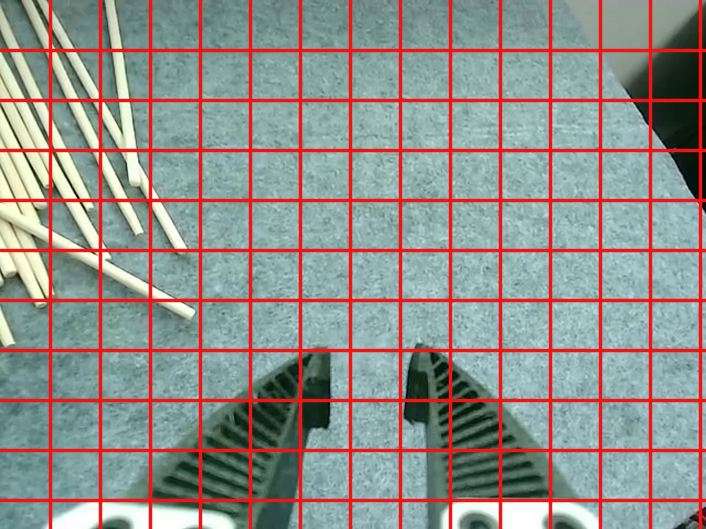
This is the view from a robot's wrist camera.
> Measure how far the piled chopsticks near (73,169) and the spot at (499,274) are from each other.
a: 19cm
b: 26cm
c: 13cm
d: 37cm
b
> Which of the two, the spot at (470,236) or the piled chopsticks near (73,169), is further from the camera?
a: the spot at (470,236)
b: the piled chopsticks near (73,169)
a
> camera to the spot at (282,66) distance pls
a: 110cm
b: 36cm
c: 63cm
b
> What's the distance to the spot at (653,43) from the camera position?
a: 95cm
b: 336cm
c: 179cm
a
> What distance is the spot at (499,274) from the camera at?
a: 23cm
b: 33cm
b
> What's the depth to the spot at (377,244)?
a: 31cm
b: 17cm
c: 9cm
a
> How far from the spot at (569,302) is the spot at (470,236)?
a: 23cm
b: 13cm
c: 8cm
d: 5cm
c
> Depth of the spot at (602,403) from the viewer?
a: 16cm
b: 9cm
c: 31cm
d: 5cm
c
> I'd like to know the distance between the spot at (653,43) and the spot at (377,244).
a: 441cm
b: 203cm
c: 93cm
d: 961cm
c
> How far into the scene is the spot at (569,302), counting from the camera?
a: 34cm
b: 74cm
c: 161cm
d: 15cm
a
